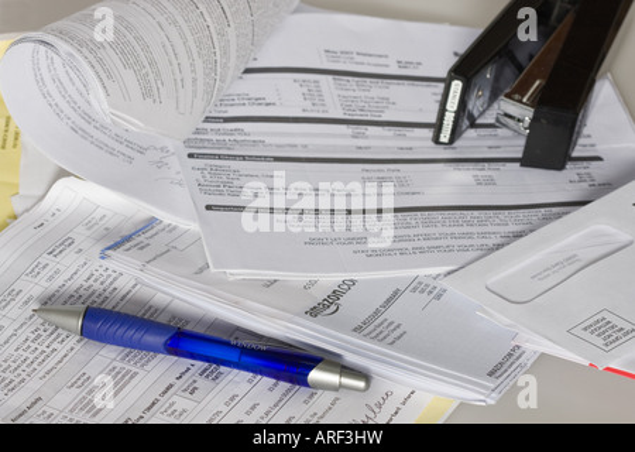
So how far away from us is the blue ballpoint pen located at [203, 346] in this picture?
Answer: Estimated at 52.4 cm.
I'd like to know which is nearer the camera: point [593, 369] or point [88, 122].
Answer: Point [593, 369] is nearer the lens.
Depth of point [141, 250] from the viewer?
Answer: 57.4 cm from the camera.
Along the viewing direction, how far away is point [500, 293]?
Answer: About 55.3 cm from the camera.
How far is it from the blue ballpoint pen located at [203, 346] over to point [141, 250]?
Answer: roughly 7.1 cm
What's the 3D distance point [593, 369] to point [88, 122]?
Answer: Straight line: 27.0 cm.
